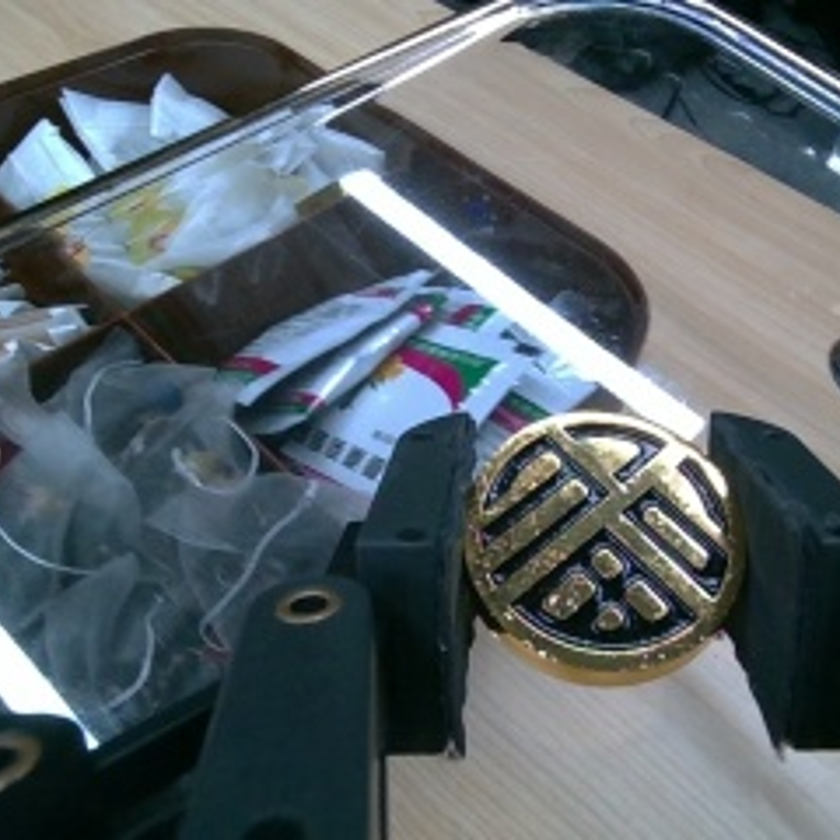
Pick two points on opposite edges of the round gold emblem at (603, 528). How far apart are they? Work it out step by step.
Real size ≈ 3.2 cm
Endpoints: (603, 414), (603, 684)
Size in pixels = 684 - 414 = 270 px
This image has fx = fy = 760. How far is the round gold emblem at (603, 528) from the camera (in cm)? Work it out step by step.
Depth = focal length × real size / size in pixels = 760 × 3.2 / 270 = 9.0 cm
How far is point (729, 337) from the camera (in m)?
0.326
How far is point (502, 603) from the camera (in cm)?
8.6
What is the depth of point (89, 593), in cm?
17.9
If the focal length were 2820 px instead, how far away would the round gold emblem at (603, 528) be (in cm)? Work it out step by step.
Depth = focal length × real size / size in pixels = 2820 × 3.2 / 270 = 33.4 cm
